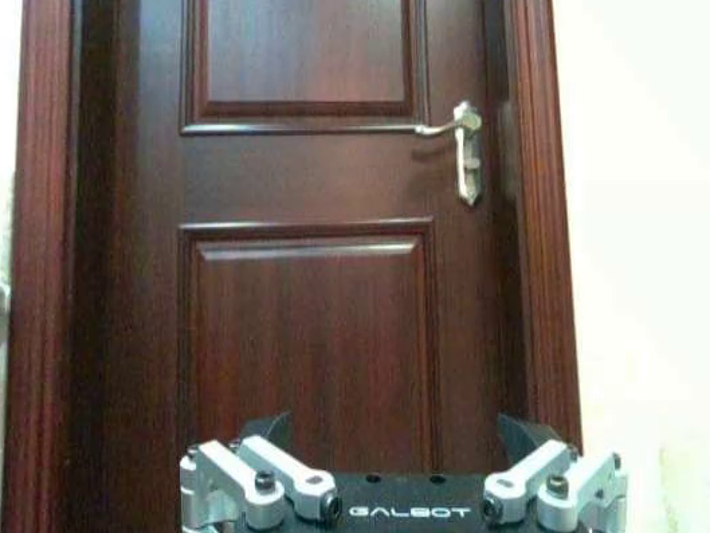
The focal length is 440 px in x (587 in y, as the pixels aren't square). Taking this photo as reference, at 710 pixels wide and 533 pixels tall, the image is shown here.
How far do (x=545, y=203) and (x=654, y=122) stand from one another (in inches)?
9.41

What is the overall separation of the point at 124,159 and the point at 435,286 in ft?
1.869

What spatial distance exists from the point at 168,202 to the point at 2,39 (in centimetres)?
31.9

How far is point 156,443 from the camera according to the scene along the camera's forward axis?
0.725 meters

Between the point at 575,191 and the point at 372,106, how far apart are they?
372 millimetres

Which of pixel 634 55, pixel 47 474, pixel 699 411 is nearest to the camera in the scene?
pixel 47 474

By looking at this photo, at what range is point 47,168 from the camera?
0.650 m

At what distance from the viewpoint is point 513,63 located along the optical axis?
73.8 centimetres

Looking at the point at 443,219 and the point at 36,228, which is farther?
the point at 443,219

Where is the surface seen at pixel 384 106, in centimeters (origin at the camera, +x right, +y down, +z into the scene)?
(5.7, -22.3, 81.2)

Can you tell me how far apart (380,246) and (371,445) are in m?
0.264

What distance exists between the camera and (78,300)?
660 millimetres

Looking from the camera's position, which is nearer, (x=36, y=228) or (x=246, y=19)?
(x=36, y=228)

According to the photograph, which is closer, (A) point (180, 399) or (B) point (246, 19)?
(A) point (180, 399)

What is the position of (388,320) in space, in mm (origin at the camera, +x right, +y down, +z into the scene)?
(61, 72, 772)

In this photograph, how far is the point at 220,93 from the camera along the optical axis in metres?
0.795

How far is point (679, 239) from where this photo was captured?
2.314 feet

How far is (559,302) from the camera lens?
67.0 centimetres

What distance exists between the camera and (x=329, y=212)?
782 millimetres

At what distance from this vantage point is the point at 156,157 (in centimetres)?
77.4

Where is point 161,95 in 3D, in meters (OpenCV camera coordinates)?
(-0.341, -0.226, 0.787)

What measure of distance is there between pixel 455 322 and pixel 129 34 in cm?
70.0

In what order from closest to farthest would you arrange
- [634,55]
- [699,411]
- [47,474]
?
[47,474], [699,411], [634,55]
